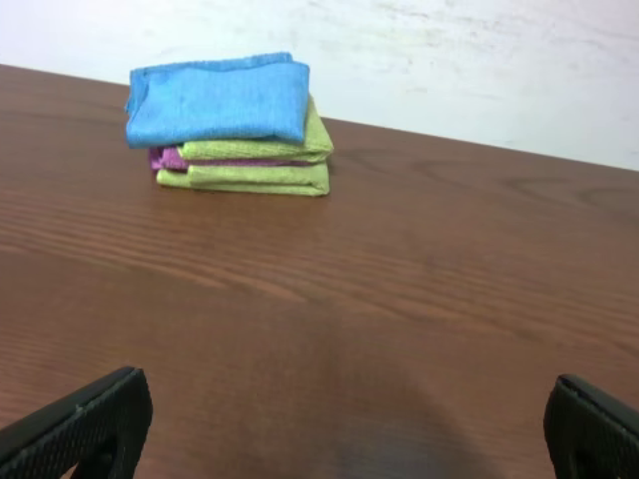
- which side of the image does the blue cloth at pixel (228, 99) need to move toward to line up with the gripper? Answer in JSON.
- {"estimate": "right"}
- The yellow-green cloth at pixel (284, 180) won't move. To reach it, does the blue cloth at pixel (228, 99) go up or down in the image? Answer in JSON.
- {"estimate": "down"}
- If the goal is clearance from the yellow-green cloth at pixel (284, 180), is the correct sideways move for the gripper right or left? Answer in JSON.
- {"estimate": "right"}
